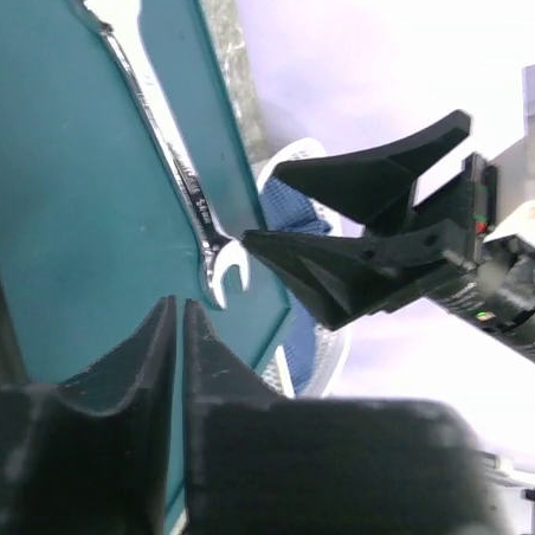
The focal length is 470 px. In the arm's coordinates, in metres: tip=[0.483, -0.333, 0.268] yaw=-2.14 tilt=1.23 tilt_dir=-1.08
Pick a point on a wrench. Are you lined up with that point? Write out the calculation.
Wrench: at (110, 13)
Where the gripper would land, going straight down: (27, 302)
Offset right in the picture ≈ 0.029 m
Offset up in the picture ≈ 0.142 m
Picture right, in the arm's axes = (cos(yaw), sin(yaw)) = (cos(-2.14), sin(-2.14)) = (-0.539, -0.842)
Picture up, in the arm's axes = (-sin(yaw), cos(yaw)) = (0.842, -0.539)
Move = offset right × picture right + offset up × picture up = 0.029 × (-0.539, -0.842) + 0.142 × (0.842, -0.539) = (0.104, -0.101) m
Target = tip + move = (0.483, -0.333) + (0.104, -0.101) = (0.587, -0.434) m
Distance to move = √(0.104² + (-0.101)²) = 0.145 m
Lined up (within 0.02 m)? 0.145 ≥ 0.02, so no
